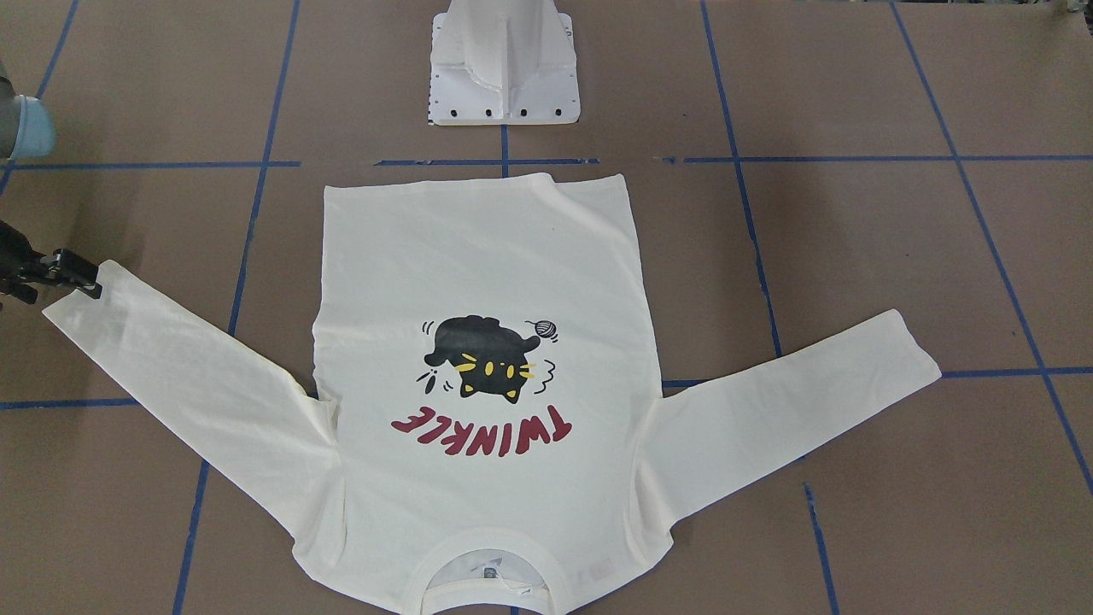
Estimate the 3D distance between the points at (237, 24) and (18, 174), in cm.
44.5
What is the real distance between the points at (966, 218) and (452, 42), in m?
0.93
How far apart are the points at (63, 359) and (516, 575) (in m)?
0.69
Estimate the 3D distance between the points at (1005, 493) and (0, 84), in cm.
140.0
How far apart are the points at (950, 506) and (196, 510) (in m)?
0.99
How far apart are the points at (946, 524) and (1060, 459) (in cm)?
20.7
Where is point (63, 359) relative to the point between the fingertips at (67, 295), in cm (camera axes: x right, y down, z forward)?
1.1, 8.9, -2.0
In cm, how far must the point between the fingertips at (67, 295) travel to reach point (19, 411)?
16.6
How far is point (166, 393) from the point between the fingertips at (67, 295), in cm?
21.4
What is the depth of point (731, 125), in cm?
106.0
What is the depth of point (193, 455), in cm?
78.0
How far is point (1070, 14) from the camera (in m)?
1.20
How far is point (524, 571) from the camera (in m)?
0.73
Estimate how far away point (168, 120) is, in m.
1.01
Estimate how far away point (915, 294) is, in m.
0.93
